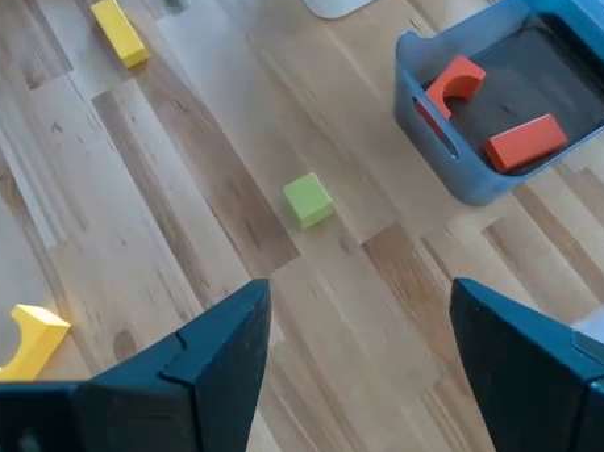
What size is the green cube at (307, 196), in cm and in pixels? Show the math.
True size ≈ 3.8 cm
Opposite edges: (299, 178), (320, 221)
Size in the image = √((320 − 299)² + (221 − 178)²) = 48 px
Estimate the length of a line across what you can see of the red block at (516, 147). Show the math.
True size ≈ 6.6 cm
Opposite edges: (490, 158), (561, 129)
Size in the image = √((561 − 490)² + (158 − 129)²) = 77 px
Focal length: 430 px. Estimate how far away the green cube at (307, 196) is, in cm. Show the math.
Depth = focal length × true size / size in the image = 430 × 3.8 / 48 = 34.0 cm
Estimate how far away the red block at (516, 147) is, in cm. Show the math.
Depth = focal length × true size / size in the image = 430 × 6.6 / 77 = 36.9 cm
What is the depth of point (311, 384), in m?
0.32
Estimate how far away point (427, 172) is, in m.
0.37
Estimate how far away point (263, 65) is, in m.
0.40
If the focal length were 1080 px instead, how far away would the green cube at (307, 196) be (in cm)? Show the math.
Depth = focal length × true size / size in the image = 1080 × 3.8 / 48 = 85.5 cm
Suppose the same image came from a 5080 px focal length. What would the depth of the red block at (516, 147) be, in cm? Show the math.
Depth = focal length × true size / size in the image = 5080 × 6.6 / 77 = 435.4 cm
